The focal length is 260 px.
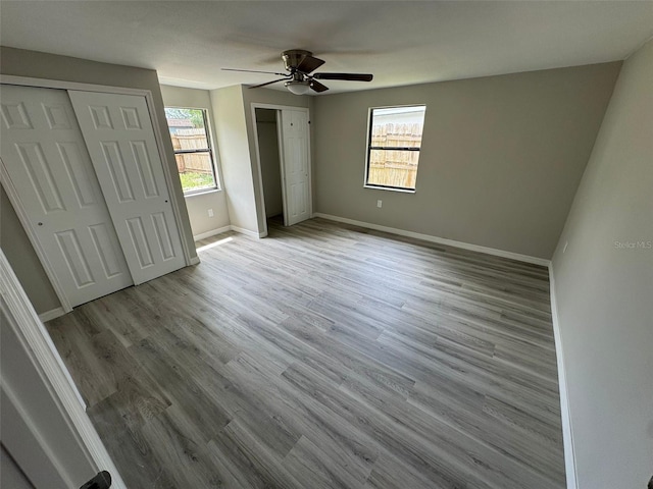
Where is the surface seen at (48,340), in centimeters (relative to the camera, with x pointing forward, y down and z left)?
(148, 55, 159)

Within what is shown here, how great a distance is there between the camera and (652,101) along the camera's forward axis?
161 cm

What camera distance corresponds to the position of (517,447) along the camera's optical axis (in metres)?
1.46

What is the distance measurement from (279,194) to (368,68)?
129 inches

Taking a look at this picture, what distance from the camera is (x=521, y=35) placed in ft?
6.19

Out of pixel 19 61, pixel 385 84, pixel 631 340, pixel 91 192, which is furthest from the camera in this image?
pixel 385 84

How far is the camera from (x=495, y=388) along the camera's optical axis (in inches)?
70.6

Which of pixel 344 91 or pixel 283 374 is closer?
pixel 283 374

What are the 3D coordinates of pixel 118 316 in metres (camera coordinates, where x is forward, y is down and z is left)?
(2.53, 0.70, 2.03)

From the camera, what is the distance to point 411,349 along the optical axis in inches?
83.7

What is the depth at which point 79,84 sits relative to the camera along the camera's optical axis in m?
2.31

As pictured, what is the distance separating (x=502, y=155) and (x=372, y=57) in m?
2.14

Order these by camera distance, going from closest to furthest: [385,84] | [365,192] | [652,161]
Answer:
1. [652,161]
2. [385,84]
3. [365,192]

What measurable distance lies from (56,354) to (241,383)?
3.53 feet

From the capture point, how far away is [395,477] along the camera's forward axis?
4.42 ft

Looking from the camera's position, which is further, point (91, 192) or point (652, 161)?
point (91, 192)

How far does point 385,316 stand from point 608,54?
3.09m

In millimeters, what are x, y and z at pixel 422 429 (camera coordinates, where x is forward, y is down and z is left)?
(1559, 1115, -581)

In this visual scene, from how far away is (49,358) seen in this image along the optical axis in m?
1.20

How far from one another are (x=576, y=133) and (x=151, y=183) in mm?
4790

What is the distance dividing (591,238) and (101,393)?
374 cm

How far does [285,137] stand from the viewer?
14.4ft

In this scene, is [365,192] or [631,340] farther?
[365,192]
